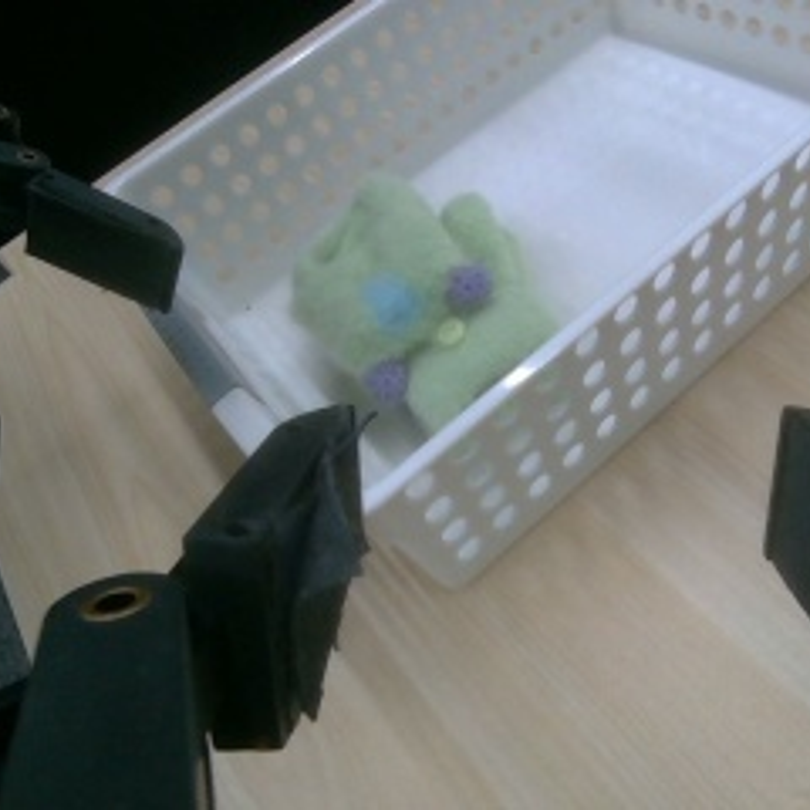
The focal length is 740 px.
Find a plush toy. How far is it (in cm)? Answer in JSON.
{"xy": [423, 312], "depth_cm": 25.6}
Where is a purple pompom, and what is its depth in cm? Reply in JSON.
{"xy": [470, 278], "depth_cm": 25.4}
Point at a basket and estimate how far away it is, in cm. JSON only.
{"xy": [680, 136], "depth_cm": 33.9}
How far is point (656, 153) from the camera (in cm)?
33.8
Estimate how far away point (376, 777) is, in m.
0.222
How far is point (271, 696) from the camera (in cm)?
7.0
